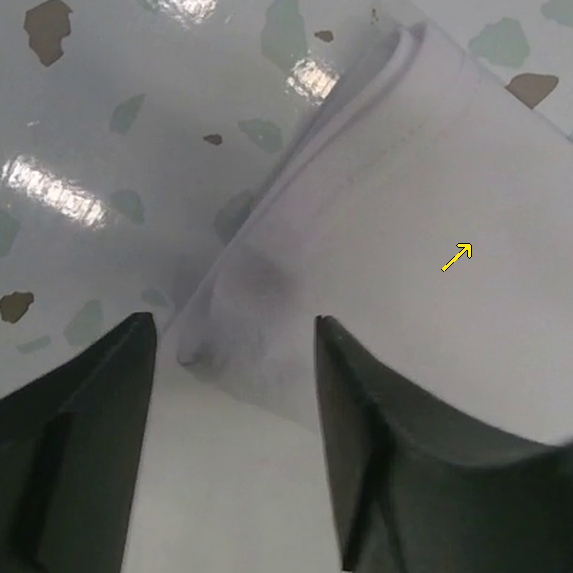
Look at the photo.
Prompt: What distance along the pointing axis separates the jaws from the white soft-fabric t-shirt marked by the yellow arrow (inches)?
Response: around 1.3 inches

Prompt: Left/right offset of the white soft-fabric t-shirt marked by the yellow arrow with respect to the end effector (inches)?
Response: 2.9 inches right

